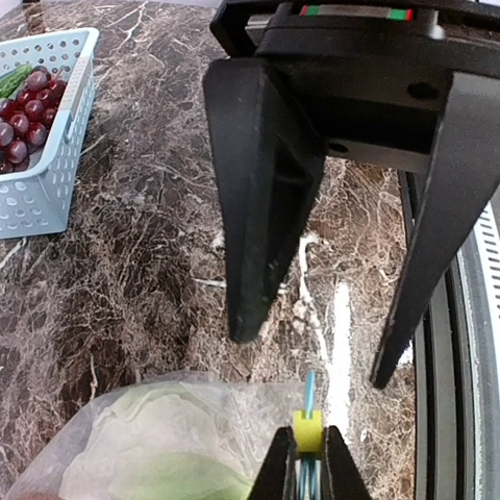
(1) Which way to the basket at (19, 203) from the tool tip, left or right?
Solution: left
(2) The basket at (19, 203) relative to the end effector axis, up/down, as seen from the wrist camera? Give it in m. No need to be exact. Count up as positive.
Solution: 0.04
(3) Forward gap along the gripper's pointing direction between gripper tips and the basket at (19, 203)? Give it in m. No need to be exact.
Solution: 0.13
